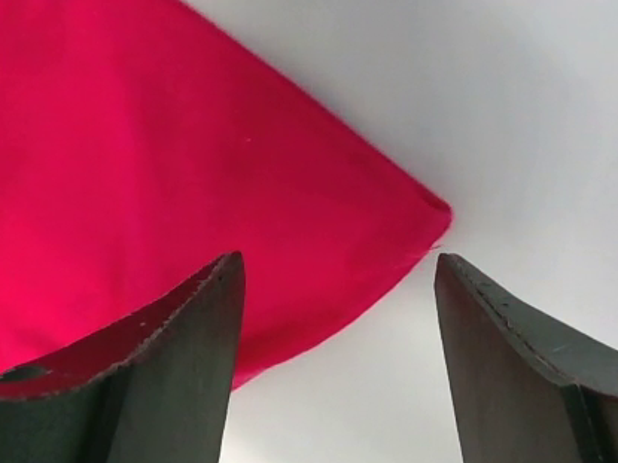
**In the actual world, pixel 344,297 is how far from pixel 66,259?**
10.1 centimetres.

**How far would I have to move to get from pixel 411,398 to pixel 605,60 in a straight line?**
12.2 centimetres.

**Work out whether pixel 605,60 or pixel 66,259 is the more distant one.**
Pixel 66,259.

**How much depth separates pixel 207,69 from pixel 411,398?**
3.5 centimetres.

